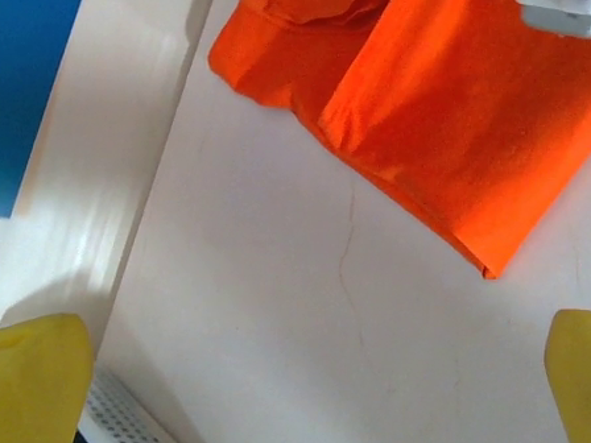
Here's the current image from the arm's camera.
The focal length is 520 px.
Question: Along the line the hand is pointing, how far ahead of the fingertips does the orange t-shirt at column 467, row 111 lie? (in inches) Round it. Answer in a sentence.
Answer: Along the gripper's pointing direction, the orange t-shirt at column 467, row 111 lies ahead of the fingertips by 10 in.

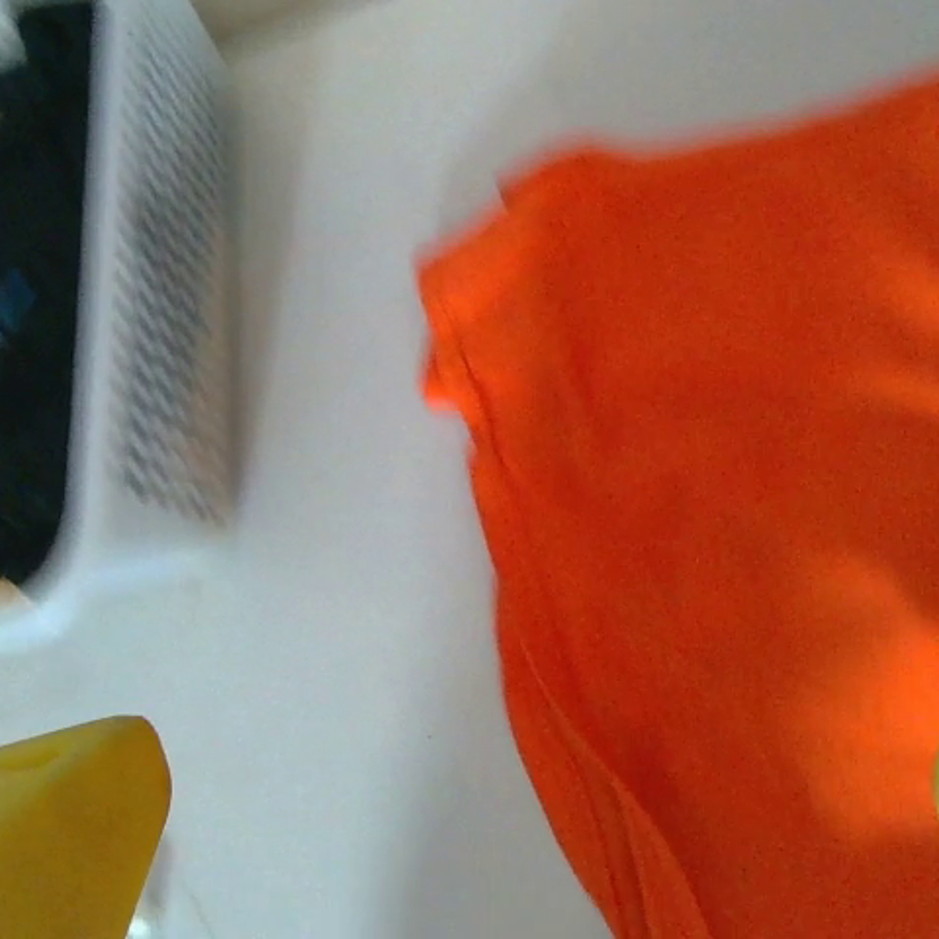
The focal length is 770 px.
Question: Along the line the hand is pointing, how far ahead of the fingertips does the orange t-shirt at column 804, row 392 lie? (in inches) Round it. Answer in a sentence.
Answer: Along the gripper's pointing direction, the orange t-shirt at column 804, row 392 lies ahead of the fingertips by 7 in.

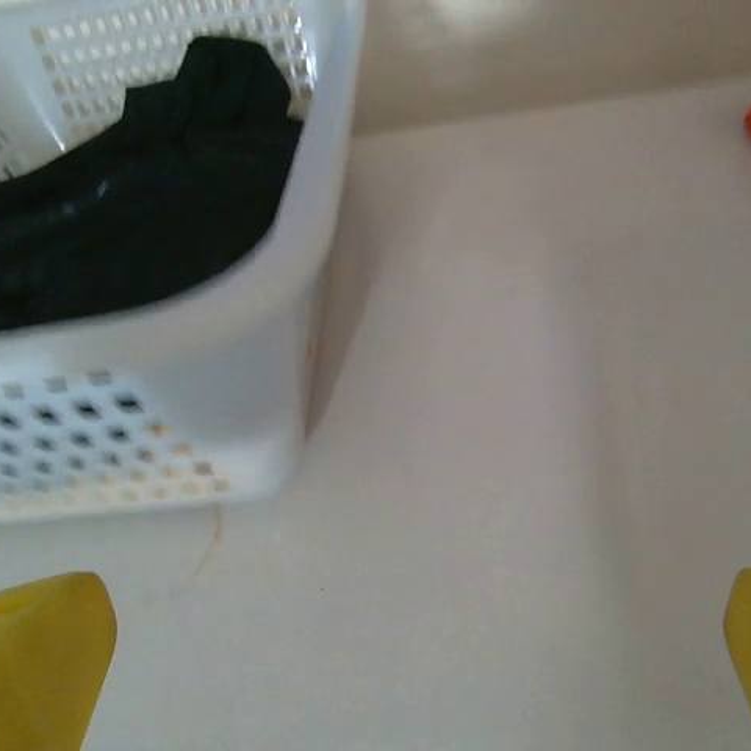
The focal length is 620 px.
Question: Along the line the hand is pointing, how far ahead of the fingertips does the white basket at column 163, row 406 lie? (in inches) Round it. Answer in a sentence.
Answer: Along the gripper's pointing direction, the white basket at column 163, row 406 lies ahead of the fingertips by 2 in.

